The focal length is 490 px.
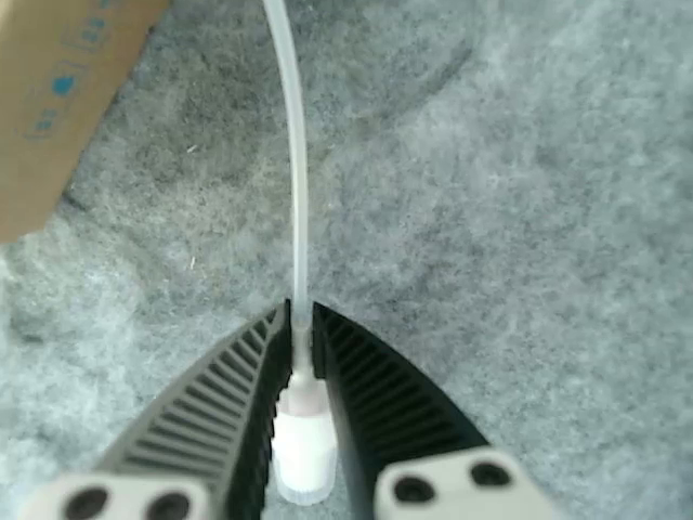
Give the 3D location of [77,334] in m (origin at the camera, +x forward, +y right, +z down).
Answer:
(0.163, -0.088, 0.023)

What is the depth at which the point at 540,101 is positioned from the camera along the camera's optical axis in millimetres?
139

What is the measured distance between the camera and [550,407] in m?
0.165

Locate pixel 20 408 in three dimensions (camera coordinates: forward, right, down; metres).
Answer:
(0.166, -0.110, 0.049)

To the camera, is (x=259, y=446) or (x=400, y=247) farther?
(x=400, y=247)

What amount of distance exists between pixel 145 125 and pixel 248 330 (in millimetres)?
73

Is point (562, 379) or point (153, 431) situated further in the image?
point (562, 379)

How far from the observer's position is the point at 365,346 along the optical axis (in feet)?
0.383

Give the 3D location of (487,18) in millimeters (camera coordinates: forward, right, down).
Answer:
(134, 39, -67)

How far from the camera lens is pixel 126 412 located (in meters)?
0.165

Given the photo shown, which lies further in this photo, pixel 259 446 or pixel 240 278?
pixel 240 278

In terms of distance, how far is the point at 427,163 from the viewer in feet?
0.474

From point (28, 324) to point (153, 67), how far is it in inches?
3.66

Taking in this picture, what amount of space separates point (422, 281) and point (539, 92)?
0.063m

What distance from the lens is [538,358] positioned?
6.27 inches

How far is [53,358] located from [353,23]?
5.64 inches

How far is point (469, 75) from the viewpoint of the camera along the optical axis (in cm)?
13.8

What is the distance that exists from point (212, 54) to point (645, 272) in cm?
14.4

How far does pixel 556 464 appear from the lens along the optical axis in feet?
0.562

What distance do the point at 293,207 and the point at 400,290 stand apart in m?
0.042

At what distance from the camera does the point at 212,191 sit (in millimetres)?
148
